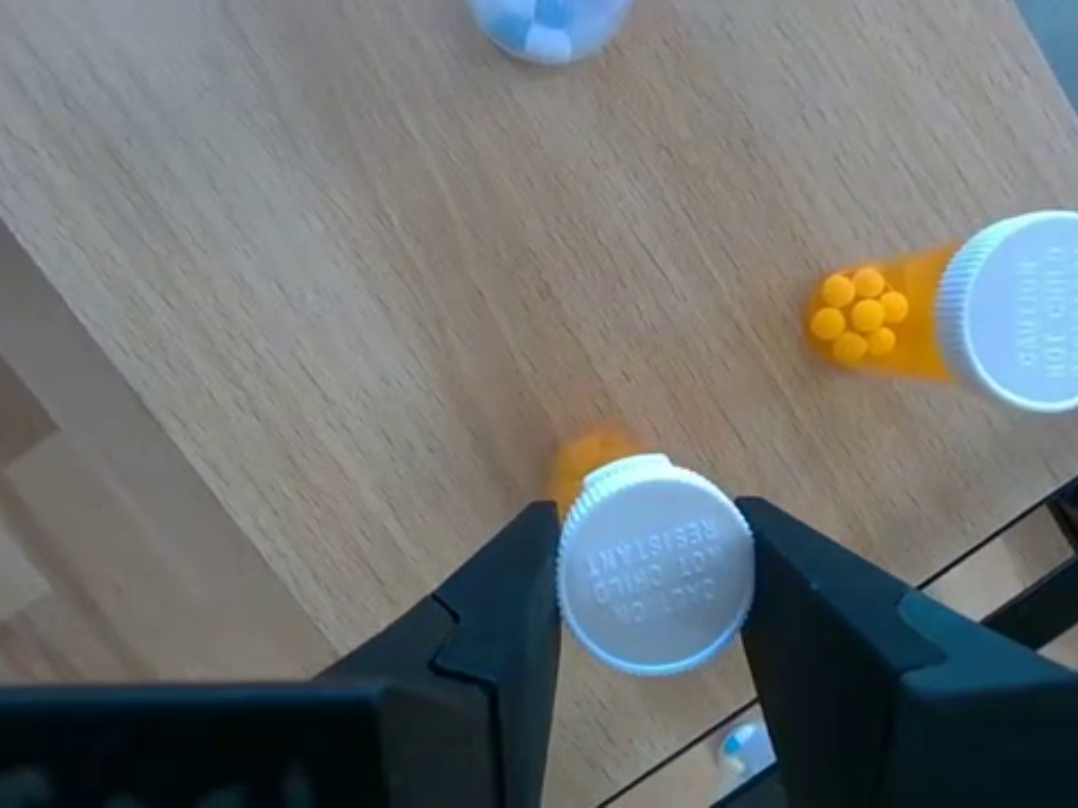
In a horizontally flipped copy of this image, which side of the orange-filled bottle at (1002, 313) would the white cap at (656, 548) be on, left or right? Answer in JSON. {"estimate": "right"}
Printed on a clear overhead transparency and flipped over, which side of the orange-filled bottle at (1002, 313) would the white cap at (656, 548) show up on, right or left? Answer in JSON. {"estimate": "right"}
